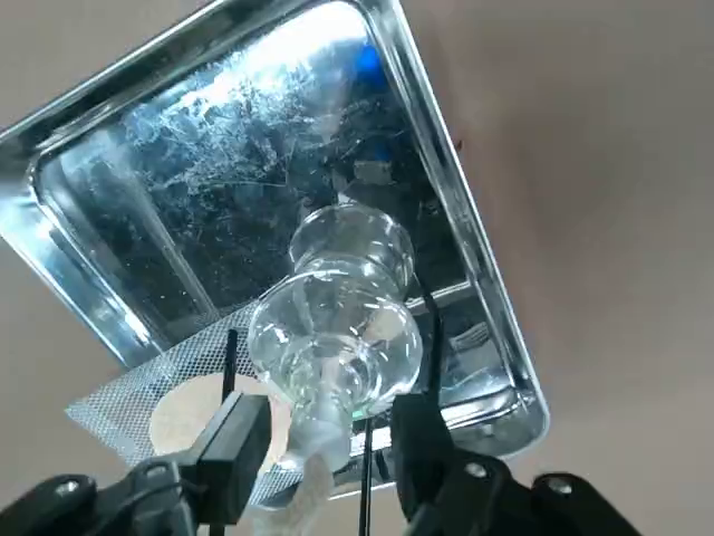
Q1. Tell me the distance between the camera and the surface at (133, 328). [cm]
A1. 24.2cm, roughly.

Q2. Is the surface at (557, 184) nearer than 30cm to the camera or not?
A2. yes

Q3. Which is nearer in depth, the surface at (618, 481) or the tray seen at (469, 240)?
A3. Looks like the tray seen at (469, 240).

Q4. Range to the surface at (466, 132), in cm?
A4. 18.5cm from the camera.

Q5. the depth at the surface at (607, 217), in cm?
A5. I'd say 19.8cm.

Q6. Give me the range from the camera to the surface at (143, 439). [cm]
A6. About 25.0cm from the camera.

